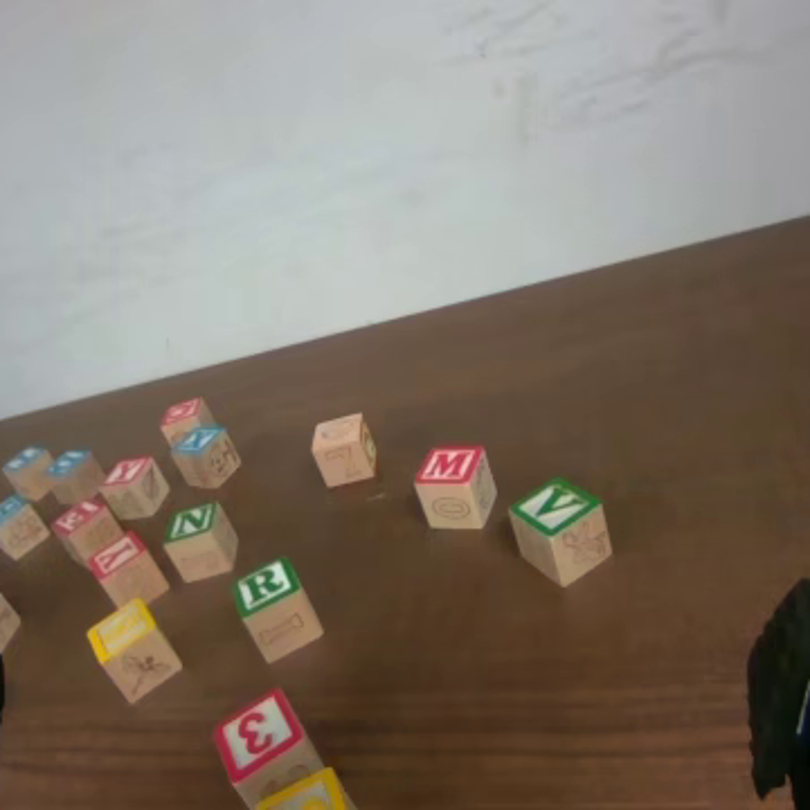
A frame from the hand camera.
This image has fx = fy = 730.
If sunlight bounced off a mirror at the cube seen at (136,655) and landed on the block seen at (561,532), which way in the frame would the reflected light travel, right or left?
Right
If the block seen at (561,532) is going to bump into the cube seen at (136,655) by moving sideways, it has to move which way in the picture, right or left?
Left
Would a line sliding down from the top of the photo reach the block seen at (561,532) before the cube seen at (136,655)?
Yes
